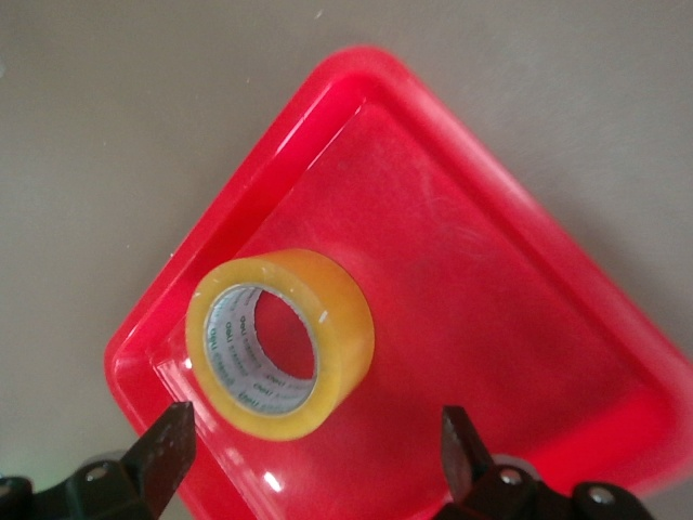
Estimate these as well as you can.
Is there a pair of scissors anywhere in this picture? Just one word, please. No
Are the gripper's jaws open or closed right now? The gripper is open, with a wide gap between its two black fingers.
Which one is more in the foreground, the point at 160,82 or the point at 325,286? The point at 325,286
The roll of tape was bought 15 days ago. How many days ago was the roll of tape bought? 15 days ago
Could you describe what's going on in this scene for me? A roll of yellowish tape sits in a shallow red tray on a plain grey surface. The two black fingers of a gripper reach in from the bottom edge of the photo.
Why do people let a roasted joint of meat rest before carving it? Resting helps the meat hold on to its juices when it is cut.
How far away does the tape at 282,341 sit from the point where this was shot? Approx. 30.1 cm
